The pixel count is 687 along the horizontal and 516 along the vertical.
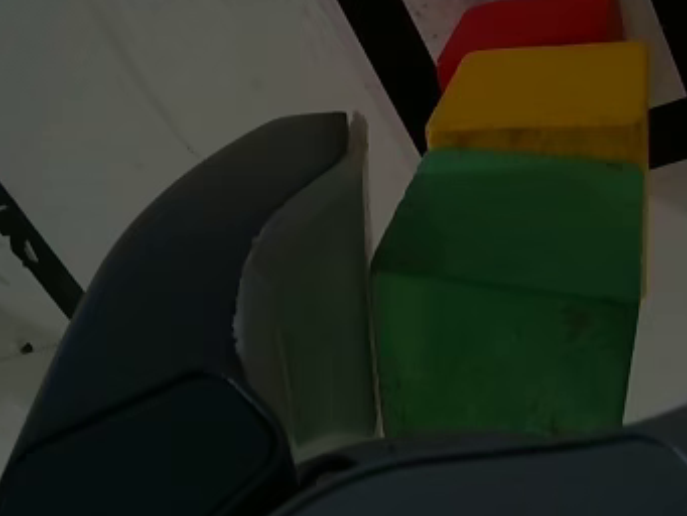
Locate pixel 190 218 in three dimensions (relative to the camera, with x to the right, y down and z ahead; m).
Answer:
(-0.018, -0.005, 0.091)

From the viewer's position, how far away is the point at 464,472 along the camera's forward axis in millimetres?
61

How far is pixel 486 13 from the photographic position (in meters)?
0.206

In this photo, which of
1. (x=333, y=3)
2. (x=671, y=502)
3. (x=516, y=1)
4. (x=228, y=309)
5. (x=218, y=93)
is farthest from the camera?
(x=218, y=93)

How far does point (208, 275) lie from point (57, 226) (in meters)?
0.259

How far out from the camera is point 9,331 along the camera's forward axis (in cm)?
37.4

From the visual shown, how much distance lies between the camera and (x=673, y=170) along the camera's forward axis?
223 millimetres

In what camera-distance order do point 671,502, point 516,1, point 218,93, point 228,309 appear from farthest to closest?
point 218,93, point 516,1, point 228,309, point 671,502

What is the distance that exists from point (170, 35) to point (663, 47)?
15.0 cm

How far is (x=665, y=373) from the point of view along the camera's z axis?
0.266m

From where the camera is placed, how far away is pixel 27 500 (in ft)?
0.218

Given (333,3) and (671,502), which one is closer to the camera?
(671,502)

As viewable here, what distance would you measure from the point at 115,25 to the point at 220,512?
22.4 centimetres

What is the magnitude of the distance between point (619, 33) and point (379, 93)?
2.92 inches

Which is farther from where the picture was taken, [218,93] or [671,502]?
[218,93]

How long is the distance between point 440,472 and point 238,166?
5.0 cm

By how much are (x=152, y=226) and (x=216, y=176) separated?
1.1 cm

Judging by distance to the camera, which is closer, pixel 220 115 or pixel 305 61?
pixel 305 61

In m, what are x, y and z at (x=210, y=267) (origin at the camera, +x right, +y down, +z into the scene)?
(-0.014, 0.001, 0.084)

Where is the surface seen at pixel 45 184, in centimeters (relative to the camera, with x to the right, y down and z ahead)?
(-11.7, -2.9, 30.9)

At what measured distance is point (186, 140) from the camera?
27.3 centimetres

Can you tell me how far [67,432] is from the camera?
0.071 metres

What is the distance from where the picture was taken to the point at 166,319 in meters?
0.079
